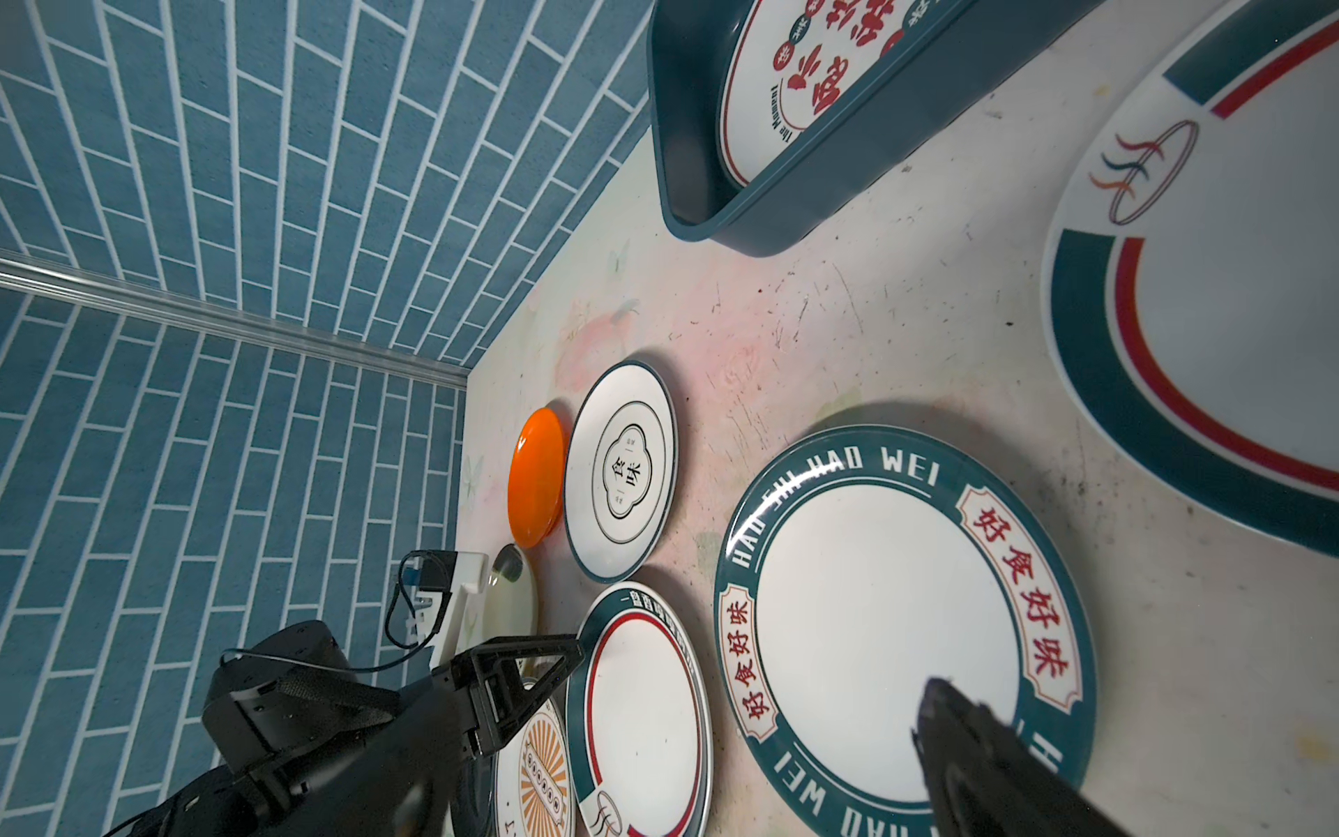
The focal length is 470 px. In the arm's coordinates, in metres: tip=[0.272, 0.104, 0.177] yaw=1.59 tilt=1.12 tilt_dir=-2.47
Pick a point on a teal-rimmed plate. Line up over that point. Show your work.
Teal-rimmed plate: at (890, 570)
Where the gripper would land: (990, 656)
Gap right in the image: about -0.037 m
Gap up in the image: about 0.034 m
Image right, in the arm's axes = (cos(yaw), sin(yaw)) = (cos(1.59), sin(1.59)) = (-0.019, 1.000)
Image up, in the arm's axes = (-sin(yaw), cos(yaw)) = (-1.000, -0.019)
Move = gap right * image right + gap up * image up = -0.037 * (-0.019, 1.000) + 0.034 * (-1.000, -0.019) = (-0.033, -0.038) m
New position = tip + move = (0.272, 0.104) + (-0.033, -0.038) = (0.239, 0.066) m
Length of the move = sqrt((-0.033)^2 + (-0.038)^2) = 0.050 m
Lined up before the move (within 0.02 m)? 0.050 >= 0.02, so no
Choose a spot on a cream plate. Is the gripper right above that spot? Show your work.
Cream plate: at (625, 437)
Where the gripper would land: (990, 656)
Gap right in the image: about -0.263 m
Gap up in the image: about 0.156 m
Image right, in the arm's axes = (cos(yaw), sin(yaw)) = (cos(1.59), sin(1.59)) = (-0.019, 1.000)
Image up, in the arm's axes = (-sin(yaw), cos(yaw)) = (-1.000, -0.019)
Move = gap right * image right + gap up * image up = -0.263 * (-0.019, 1.000) + 0.156 * (-1.000, -0.019) = (-0.151, -0.266) m
New position = tip + move = (0.272, 0.104) + (-0.151, -0.266) = (0.121, -0.162) m
Length of the move = sqrt((-0.151)^2 + (-0.266)^2) = 0.306 m
Lined up (within 0.02 m)? 0.306 >= 0.02, so no
